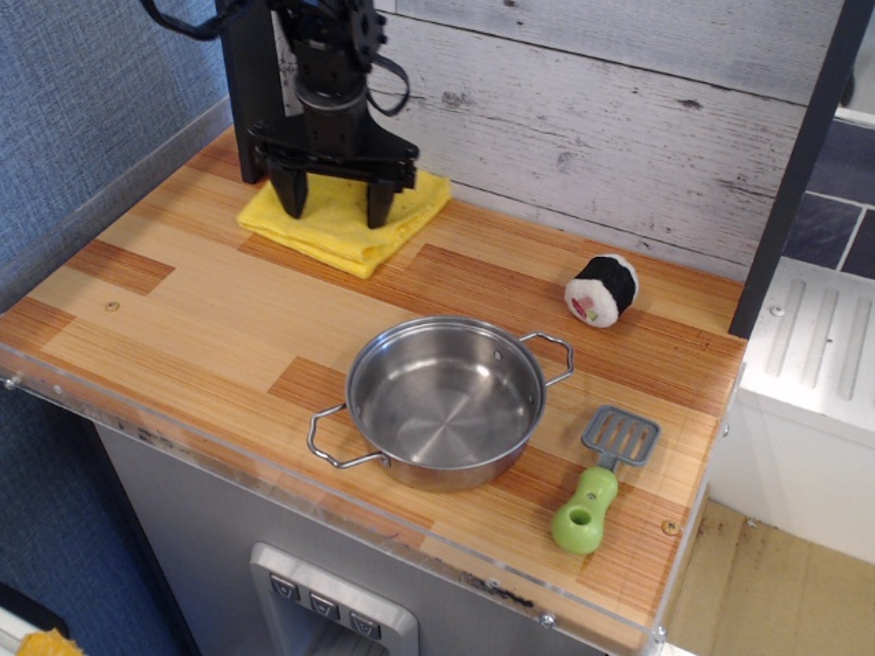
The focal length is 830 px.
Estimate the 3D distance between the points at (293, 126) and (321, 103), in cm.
5.9
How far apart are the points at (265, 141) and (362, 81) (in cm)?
8.2
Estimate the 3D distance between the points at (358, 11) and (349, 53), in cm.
4.4
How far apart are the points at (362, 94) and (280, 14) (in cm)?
6.2
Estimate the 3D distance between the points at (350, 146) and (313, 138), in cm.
2.2
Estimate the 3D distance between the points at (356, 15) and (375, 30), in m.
0.053
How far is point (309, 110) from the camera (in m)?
0.467
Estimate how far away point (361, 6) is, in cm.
39.5
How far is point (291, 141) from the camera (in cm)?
49.7
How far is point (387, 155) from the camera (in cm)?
49.3
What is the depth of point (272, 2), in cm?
33.5
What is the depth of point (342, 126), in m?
0.473
